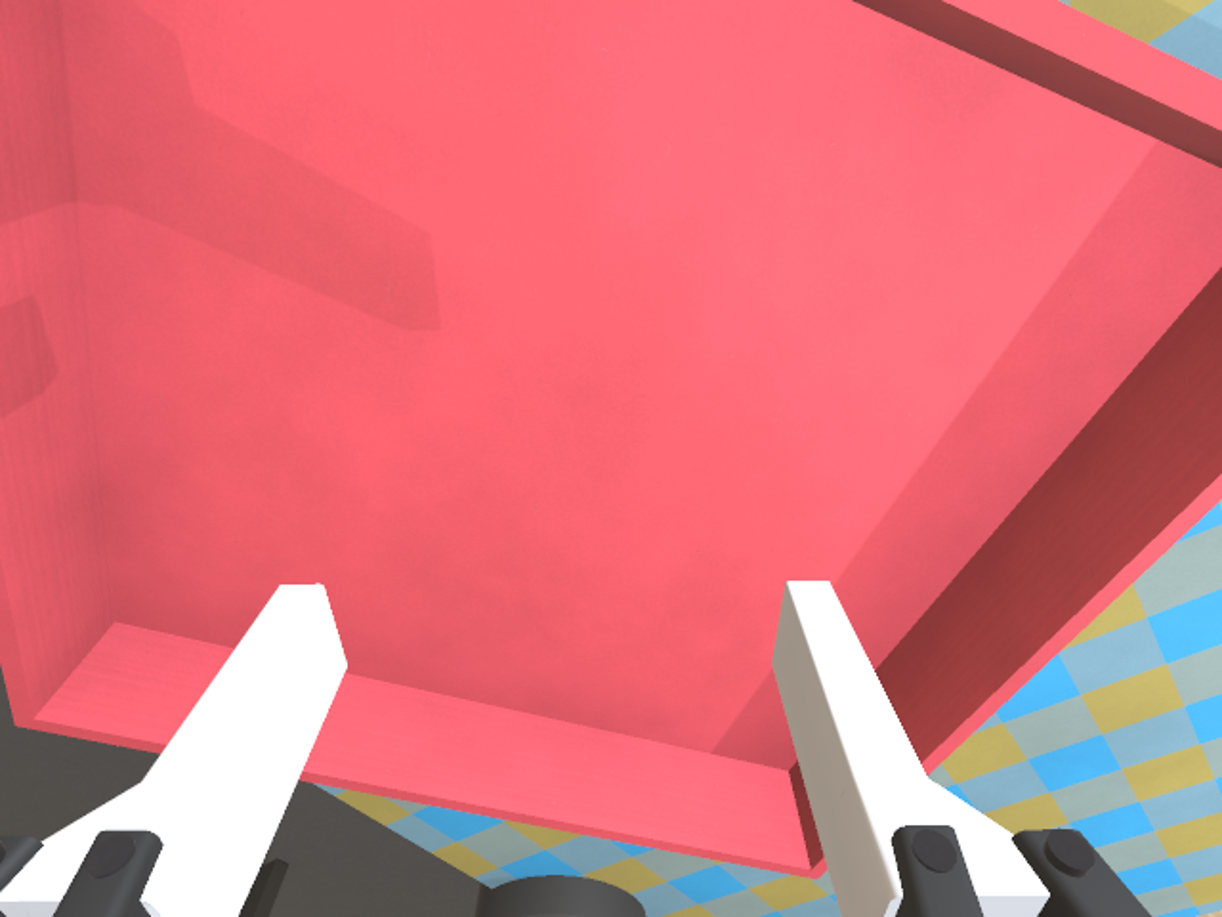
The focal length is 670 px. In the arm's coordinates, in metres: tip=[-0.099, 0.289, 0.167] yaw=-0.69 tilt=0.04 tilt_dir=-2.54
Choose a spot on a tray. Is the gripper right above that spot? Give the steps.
Tray: pixel (592, 373)
Spot straight below the gripper: (577, 424)
Offset right in the picture ≈ 0.005 m
Offset up in the picture ≈ 0.016 m
Picture right, in the arm's axes = (cos(yaw), sin(yaw)) = (cos(-0.69), sin(-0.69)) = (0.771, -0.637)
Picture up, in the arm's axes = (-sin(yaw), cos(yaw)) = (0.637, 0.771)
Move = offset right × picture right + offset up × picture up = 0.005 × (0.771, -0.637) + 0.016 × (0.637, 0.771) = (0.014, 0.009) m
New position = tip + move = (-0.099, 0.289) + (0.014, 0.009) = (-0.085, 0.298) m
Distance to move = √(0.014² + 0.009²) = 0.017 m
Lined up (within 0.02 m)? 0.017 < 0.02, so yes
